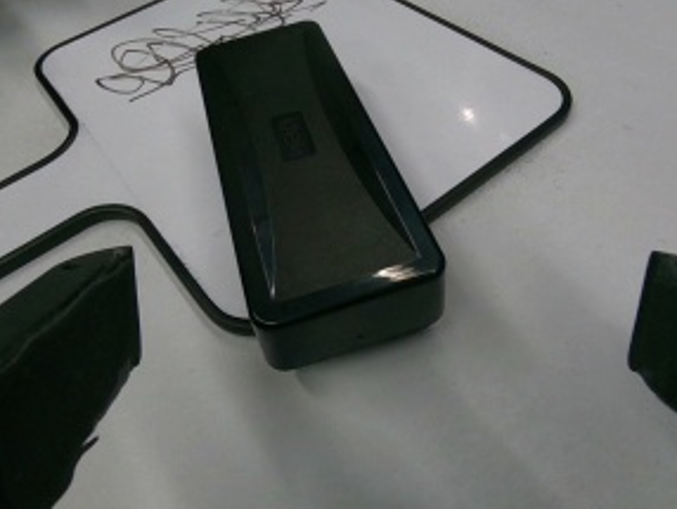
The width of the black oblong box at (339, 254) is 4.7 cm.
